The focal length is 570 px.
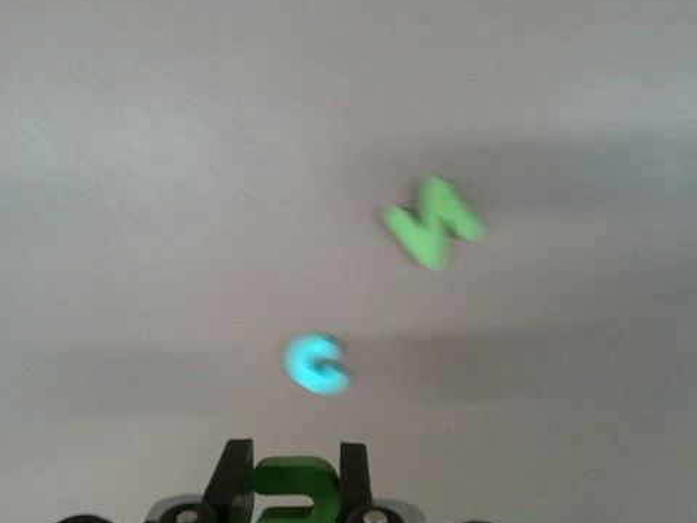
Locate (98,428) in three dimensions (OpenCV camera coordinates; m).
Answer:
(-0.120, 0.080, 0.264)

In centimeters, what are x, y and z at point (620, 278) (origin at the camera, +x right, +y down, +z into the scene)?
(11.8, 0.7, 24.8)

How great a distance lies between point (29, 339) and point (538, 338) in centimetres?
23.3

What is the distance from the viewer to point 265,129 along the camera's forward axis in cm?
24.2

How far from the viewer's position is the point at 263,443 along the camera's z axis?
263 mm

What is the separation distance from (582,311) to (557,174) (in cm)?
6.1

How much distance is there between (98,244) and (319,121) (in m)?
0.11

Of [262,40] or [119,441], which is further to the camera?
[119,441]

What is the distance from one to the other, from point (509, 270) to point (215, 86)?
14.9 centimetres

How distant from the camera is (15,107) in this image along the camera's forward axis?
9.52 inches

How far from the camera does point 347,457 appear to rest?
0.486ft

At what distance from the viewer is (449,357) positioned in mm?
255

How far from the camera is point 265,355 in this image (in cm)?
25.7

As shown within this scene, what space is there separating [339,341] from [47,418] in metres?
0.15

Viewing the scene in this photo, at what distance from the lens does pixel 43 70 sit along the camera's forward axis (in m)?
0.24

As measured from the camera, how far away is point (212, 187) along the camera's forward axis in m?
0.25

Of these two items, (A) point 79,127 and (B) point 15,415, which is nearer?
(A) point 79,127

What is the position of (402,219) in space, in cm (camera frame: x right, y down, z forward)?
(2.3, -1.8, 24.5)

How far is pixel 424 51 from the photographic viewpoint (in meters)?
0.24

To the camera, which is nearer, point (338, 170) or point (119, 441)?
point (338, 170)

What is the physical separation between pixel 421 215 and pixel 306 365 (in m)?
0.09
